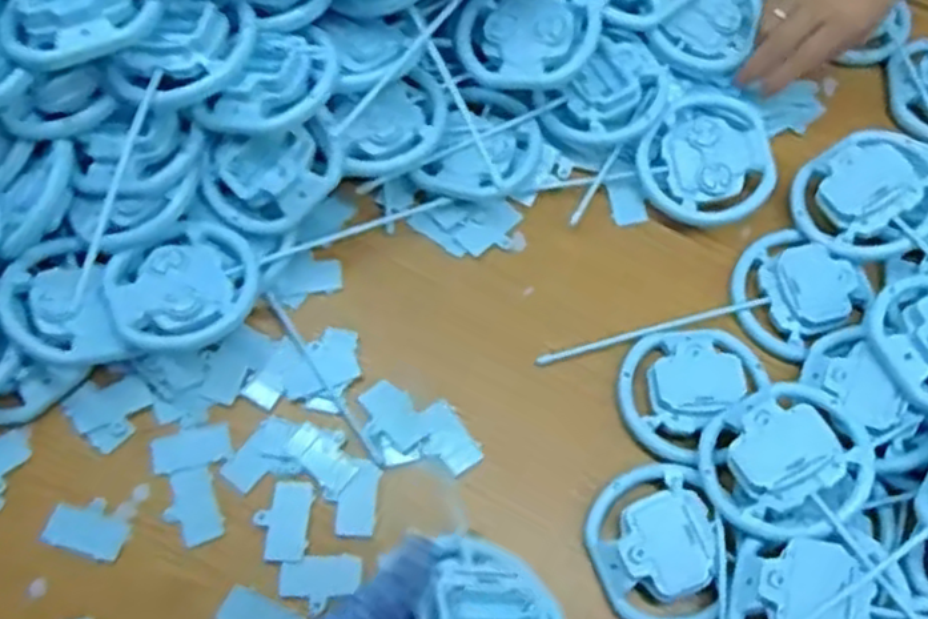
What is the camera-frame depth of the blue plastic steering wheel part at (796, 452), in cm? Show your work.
Edges: (696, 462), (874, 462)
Real span across the line of sight ≈ 11.3 cm
Span in the image = 874 - 696 = 178 px
Focal length ≈ 900 px
Depth = focal length · real span / span in the image = 900 · 11.3 / 178 = 57.1 cm
